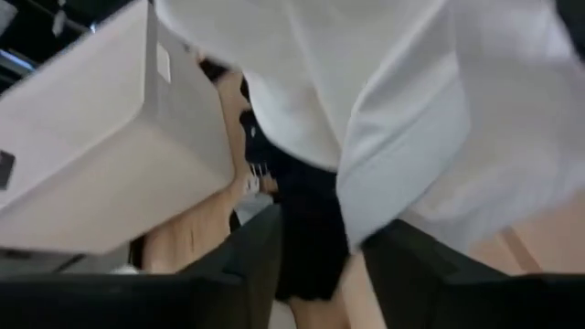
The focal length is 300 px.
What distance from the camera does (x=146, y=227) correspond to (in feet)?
1.75

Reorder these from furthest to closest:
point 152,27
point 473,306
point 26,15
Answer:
point 26,15 > point 152,27 > point 473,306

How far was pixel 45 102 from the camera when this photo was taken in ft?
1.84

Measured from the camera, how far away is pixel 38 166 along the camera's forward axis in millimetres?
548

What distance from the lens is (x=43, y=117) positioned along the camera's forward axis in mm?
578

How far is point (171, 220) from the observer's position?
57.4cm

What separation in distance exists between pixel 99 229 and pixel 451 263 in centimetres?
56.3

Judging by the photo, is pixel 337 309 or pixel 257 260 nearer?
pixel 257 260

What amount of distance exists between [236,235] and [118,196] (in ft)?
1.41

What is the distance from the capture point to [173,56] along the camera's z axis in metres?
0.48

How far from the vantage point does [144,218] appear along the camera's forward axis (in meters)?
0.51

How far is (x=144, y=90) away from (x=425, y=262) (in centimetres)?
36.7

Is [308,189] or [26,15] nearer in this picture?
[308,189]

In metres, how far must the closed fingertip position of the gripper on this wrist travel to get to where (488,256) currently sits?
0.25

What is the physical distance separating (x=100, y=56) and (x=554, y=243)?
703 mm

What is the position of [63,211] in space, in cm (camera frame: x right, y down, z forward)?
(-33.0, 6.4, 41.7)

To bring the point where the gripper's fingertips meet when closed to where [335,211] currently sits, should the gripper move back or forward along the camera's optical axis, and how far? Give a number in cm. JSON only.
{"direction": "forward", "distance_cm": 24.1}

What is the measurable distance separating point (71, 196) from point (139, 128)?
0.518 feet

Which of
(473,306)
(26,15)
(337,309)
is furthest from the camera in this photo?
(26,15)

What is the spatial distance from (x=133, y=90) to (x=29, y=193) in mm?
290

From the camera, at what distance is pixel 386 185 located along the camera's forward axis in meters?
0.09

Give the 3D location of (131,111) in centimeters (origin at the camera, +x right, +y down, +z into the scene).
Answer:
(-34.4, -11.5, 61.6)

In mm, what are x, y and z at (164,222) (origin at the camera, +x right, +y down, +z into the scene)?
(-258, 110, 585)

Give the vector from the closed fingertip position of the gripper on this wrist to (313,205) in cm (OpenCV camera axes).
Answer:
(1.3, 2.8, 25.5)

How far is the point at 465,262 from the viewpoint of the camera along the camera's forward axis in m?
0.06

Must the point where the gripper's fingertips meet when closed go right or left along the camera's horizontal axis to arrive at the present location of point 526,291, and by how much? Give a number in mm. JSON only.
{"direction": "right", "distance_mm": 20}

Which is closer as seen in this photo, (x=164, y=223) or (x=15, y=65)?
(x=164, y=223)
